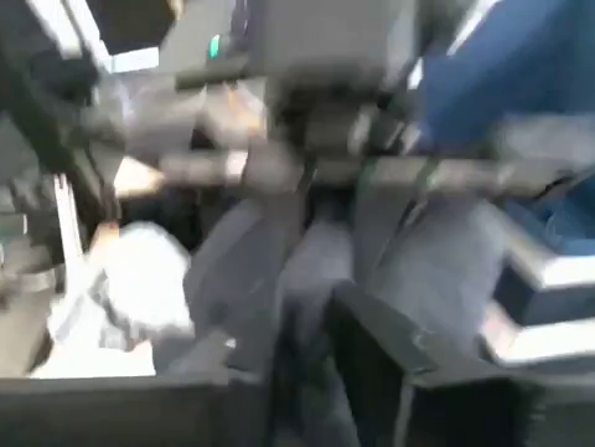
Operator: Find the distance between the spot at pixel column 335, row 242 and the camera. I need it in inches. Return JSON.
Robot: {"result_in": 5.7}
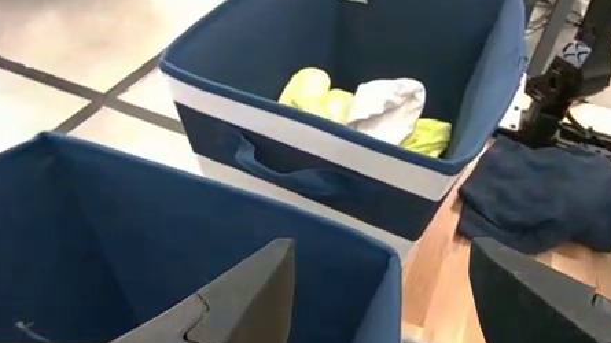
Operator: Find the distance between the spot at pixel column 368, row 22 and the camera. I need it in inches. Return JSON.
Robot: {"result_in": 26.0}
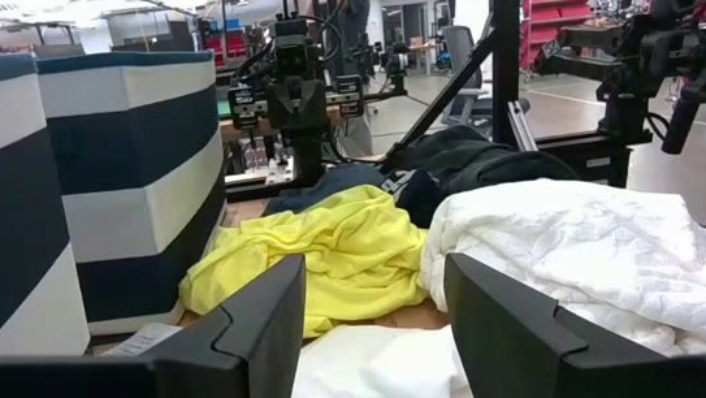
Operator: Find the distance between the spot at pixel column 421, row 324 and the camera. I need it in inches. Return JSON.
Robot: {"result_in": 14.7}
